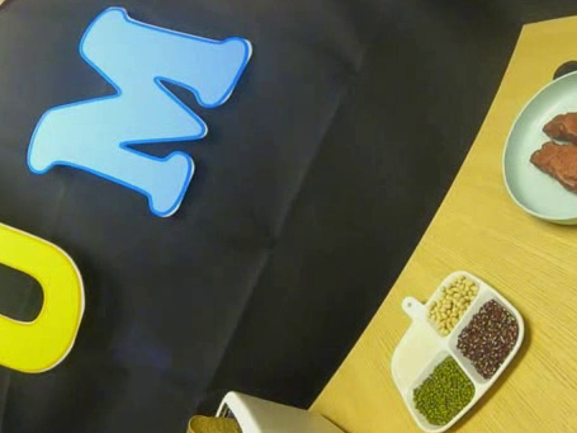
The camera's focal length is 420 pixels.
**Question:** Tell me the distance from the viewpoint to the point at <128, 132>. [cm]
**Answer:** 57.9 cm

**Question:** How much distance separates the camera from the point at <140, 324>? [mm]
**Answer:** 615 mm

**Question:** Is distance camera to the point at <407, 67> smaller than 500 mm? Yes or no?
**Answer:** no

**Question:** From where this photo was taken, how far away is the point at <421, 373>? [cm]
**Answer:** 39.5 cm

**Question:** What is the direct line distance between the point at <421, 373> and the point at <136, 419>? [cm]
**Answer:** 54.3 cm

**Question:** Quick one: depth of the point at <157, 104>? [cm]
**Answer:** 58.0 cm

